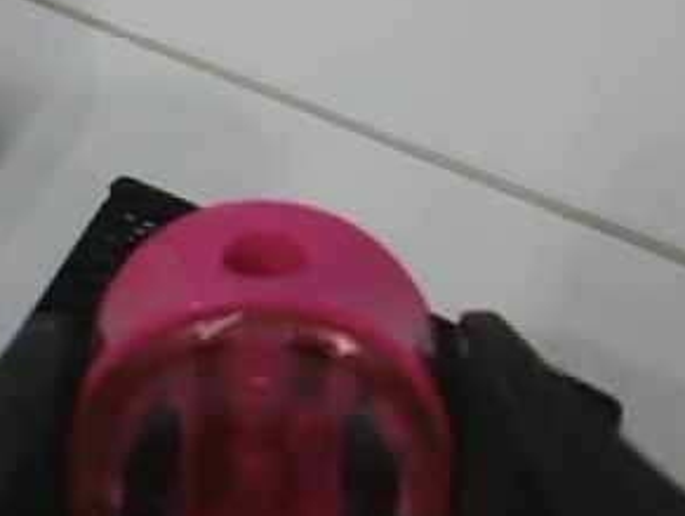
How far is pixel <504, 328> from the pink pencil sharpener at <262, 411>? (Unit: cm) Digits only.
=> 2.8
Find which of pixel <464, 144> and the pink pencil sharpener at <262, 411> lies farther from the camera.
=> pixel <464, 144>
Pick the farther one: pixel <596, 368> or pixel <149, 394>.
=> pixel <596, 368>
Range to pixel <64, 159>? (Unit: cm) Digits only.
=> 28.2
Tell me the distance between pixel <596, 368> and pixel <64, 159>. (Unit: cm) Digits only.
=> 13.6
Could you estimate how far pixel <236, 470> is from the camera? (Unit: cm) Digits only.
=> 10.2
